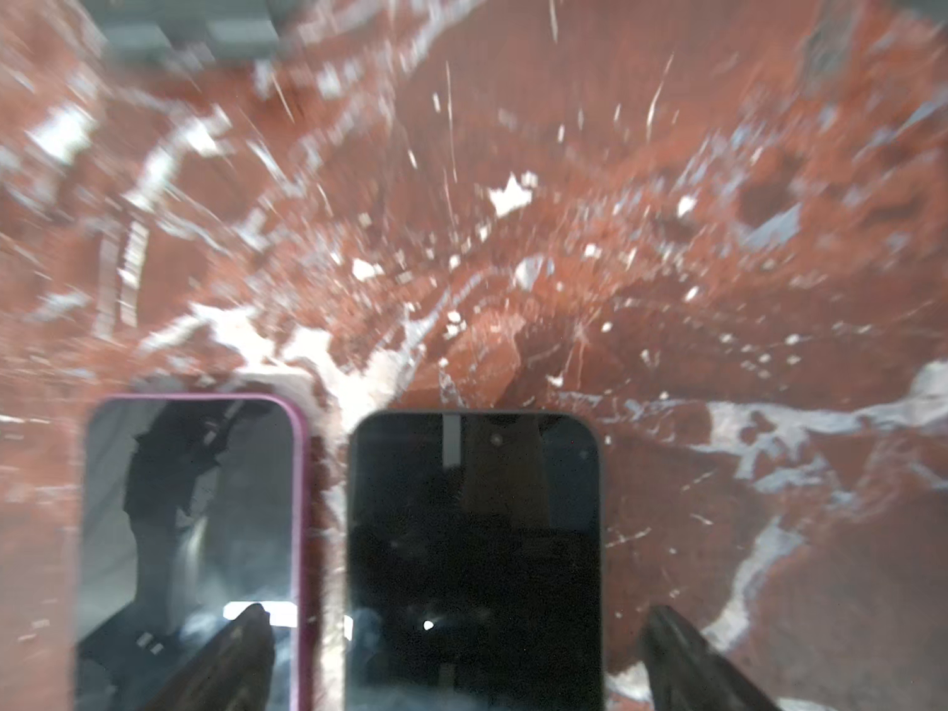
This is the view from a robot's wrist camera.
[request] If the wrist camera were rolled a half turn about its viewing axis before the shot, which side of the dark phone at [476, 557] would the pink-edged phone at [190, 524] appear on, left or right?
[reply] right
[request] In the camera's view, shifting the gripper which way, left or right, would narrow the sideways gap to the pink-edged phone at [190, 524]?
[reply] left
